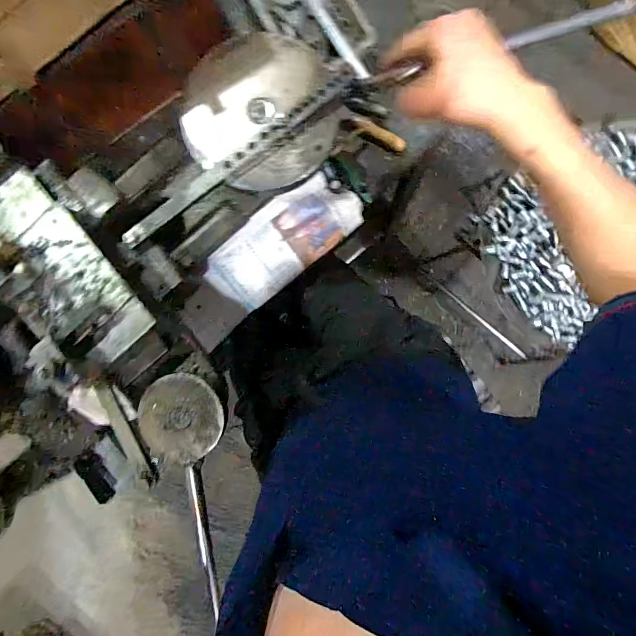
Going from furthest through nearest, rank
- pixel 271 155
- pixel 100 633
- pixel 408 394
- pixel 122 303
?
pixel 100 633 → pixel 408 394 → pixel 271 155 → pixel 122 303

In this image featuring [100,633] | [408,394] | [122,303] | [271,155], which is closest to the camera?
[122,303]

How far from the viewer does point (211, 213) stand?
0.504m

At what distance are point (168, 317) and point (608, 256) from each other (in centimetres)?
45.3

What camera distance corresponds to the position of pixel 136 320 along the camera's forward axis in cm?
41.8

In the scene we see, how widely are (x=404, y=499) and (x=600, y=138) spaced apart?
632mm

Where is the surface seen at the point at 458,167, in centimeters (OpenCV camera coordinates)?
(22.8, -24.4, 62.4)

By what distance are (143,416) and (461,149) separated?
1.967ft

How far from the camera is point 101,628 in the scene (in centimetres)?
126.4

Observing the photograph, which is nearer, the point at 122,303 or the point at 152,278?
the point at 122,303

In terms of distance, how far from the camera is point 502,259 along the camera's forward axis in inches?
24.44

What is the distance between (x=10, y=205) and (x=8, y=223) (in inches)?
1.05

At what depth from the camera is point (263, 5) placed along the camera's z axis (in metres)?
0.581

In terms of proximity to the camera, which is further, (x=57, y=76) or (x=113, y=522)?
(x=113, y=522)

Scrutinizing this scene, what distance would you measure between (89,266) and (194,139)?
199mm

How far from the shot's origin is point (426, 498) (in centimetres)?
49.1

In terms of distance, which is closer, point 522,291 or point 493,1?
point 522,291

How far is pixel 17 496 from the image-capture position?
634 mm

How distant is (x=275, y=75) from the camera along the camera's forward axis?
1.630 feet

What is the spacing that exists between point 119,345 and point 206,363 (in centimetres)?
10.0

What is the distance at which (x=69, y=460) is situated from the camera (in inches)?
26.18

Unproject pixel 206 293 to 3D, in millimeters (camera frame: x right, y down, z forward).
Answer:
(-172, -38, 595)

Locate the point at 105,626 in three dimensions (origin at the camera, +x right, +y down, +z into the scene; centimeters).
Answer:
(-70.0, 101.6, 126.8)
